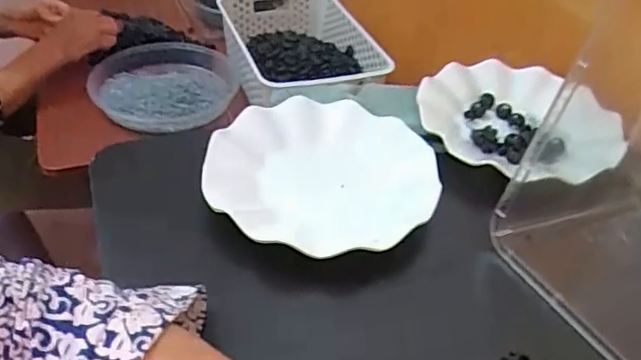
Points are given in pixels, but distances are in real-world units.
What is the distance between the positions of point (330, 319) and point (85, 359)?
0.226m

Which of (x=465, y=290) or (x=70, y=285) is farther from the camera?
(x=465, y=290)

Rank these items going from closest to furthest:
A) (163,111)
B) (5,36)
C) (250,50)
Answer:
1. (163,111)
2. (250,50)
3. (5,36)

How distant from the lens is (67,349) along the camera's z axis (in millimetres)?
282

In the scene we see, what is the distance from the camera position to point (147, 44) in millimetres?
1090

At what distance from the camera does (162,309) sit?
0.304 metres

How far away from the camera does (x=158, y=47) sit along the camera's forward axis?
1.104m

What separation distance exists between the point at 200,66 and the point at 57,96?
0.884 ft

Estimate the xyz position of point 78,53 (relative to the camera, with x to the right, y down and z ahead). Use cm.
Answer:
(-48.3, -25.2, 110.7)

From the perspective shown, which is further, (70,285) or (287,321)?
(287,321)

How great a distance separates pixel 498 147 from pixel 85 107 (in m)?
0.687

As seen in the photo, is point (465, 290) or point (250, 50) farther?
point (250, 50)

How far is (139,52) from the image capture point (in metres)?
1.111

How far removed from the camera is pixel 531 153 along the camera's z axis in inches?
15.16

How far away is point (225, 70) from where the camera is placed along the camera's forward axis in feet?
3.404

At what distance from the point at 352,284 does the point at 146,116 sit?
0.596m

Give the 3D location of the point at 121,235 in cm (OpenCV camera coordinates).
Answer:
(-15.3, 4.3, 42.9)

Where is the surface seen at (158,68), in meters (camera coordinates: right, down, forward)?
(-0.305, -0.210, 1.051)

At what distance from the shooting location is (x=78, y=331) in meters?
0.285

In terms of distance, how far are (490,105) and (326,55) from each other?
17.97 inches

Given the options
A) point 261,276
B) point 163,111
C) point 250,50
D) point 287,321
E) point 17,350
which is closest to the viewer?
point 17,350

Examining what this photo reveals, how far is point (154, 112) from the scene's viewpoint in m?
0.903
